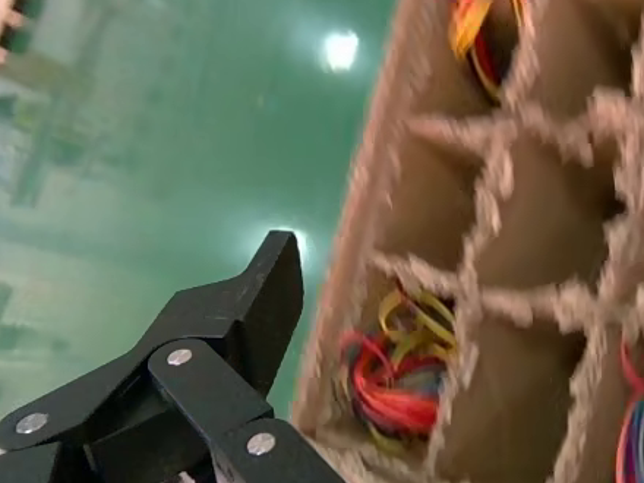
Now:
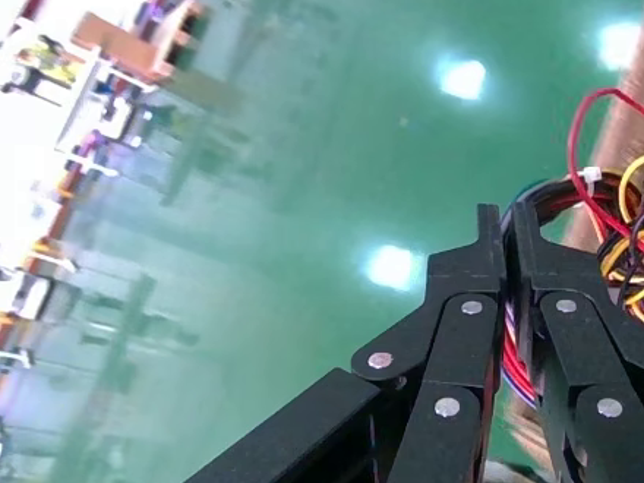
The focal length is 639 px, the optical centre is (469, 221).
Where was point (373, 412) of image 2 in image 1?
on the gripper
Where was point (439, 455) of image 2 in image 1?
on the gripper
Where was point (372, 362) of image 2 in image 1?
on the gripper
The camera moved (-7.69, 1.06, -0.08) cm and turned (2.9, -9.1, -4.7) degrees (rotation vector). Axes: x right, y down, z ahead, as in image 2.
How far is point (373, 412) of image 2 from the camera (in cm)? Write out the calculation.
Match in image 1: it moves with the camera, so can't triangulate
Estimated depth ≈ 9.9 cm
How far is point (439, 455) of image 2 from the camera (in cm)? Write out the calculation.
Match in image 1: it moves with the camera, so can't triangulate
Estimated depth ≈ 8.6 cm
